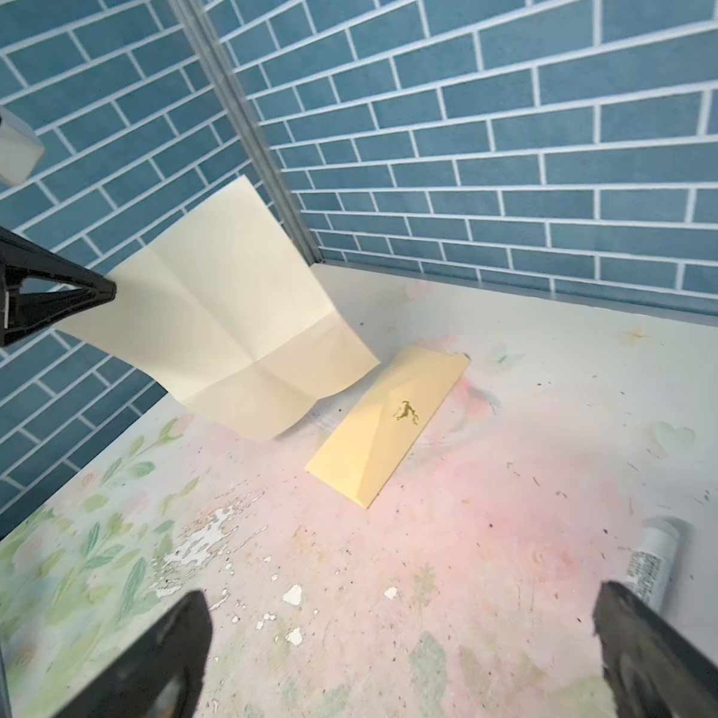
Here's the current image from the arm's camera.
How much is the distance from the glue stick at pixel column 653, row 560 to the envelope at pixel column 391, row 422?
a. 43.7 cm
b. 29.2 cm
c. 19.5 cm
b. 29.2 cm
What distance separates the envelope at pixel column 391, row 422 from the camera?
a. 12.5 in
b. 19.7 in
b. 19.7 in
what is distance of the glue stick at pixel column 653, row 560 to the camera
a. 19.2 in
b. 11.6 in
b. 11.6 in
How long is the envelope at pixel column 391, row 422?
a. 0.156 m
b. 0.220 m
b. 0.220 m
